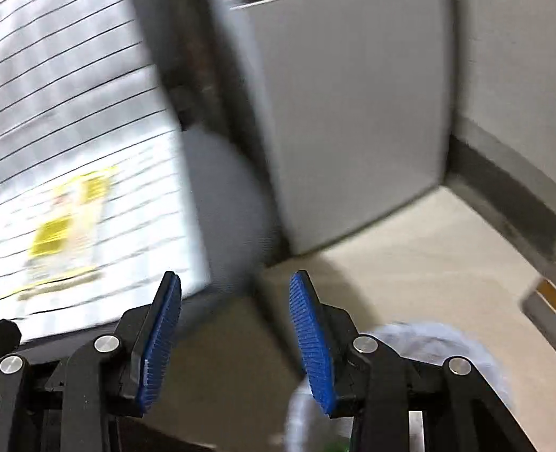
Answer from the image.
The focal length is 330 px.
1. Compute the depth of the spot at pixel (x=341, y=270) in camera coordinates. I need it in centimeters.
Close to 79.8cm.
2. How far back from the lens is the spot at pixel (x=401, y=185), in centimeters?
It's roughly 83.2cm from the lens.
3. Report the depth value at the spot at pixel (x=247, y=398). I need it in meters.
The camera is 0.604m from the spot at pixel (x=247, y=398).
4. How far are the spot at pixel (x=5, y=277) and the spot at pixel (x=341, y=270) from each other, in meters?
I'd say 0.697m.
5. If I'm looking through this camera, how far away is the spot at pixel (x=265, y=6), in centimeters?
It's 42.9cm away.
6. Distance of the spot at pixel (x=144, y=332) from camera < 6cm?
No
